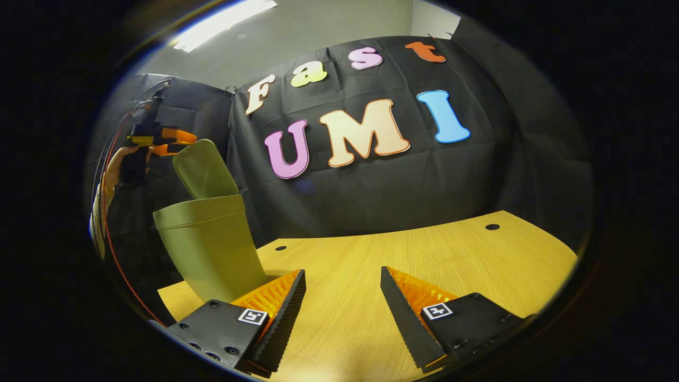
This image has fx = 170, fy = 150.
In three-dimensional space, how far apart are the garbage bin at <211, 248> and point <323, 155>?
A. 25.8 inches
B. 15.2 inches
A.
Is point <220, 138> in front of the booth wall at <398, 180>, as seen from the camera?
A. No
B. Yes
A.
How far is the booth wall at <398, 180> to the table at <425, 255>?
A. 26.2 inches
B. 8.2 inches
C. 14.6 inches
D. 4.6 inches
C.
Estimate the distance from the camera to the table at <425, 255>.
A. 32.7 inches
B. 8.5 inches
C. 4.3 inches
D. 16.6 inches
D.
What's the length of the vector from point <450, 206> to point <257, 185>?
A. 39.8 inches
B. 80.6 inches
A.
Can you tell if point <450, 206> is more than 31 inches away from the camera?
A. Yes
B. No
B.
